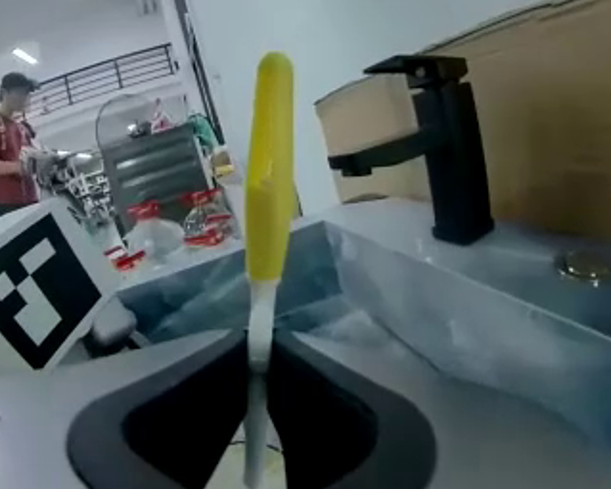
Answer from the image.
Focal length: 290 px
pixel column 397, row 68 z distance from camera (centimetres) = 21.3
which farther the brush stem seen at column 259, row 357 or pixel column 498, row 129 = pixel column 498, row 129
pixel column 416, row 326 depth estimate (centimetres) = 31.5
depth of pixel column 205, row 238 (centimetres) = 92.8
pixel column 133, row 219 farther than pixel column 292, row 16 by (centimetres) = 54.9
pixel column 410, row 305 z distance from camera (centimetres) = 31.0
